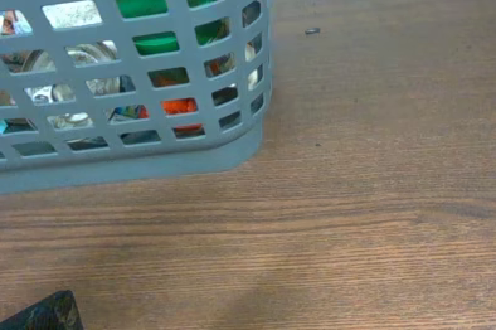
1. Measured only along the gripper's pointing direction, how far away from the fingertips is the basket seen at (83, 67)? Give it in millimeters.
158 millimeters.
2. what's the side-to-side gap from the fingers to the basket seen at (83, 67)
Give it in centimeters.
12.0 centimeters to the left.
